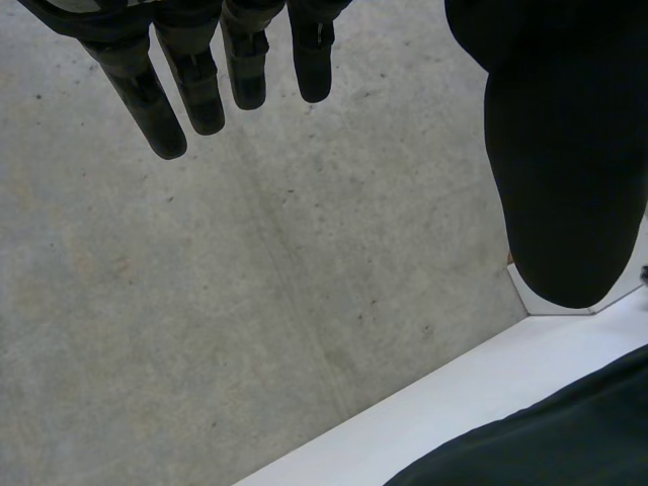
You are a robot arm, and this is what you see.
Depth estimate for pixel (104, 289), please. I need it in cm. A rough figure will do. About 66cm.
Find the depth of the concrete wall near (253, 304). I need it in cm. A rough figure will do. About 71cm.
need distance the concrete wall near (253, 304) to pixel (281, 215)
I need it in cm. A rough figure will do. About 17cm.
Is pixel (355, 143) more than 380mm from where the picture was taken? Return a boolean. True
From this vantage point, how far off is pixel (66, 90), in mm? About 705mm.
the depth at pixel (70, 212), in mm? About 670mm.
